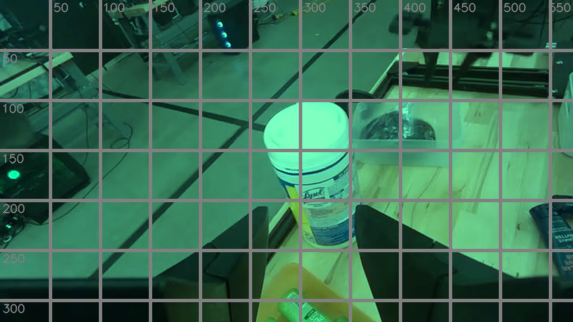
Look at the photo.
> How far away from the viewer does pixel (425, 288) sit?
0.06m
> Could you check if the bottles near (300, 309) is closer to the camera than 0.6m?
yes
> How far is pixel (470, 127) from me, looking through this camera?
0.56m
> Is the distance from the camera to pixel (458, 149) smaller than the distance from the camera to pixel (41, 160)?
yes
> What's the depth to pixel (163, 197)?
2.07m
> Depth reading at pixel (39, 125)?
2.74m
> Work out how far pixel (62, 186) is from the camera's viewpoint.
2.28m
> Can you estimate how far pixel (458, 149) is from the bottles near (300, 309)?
0.36m
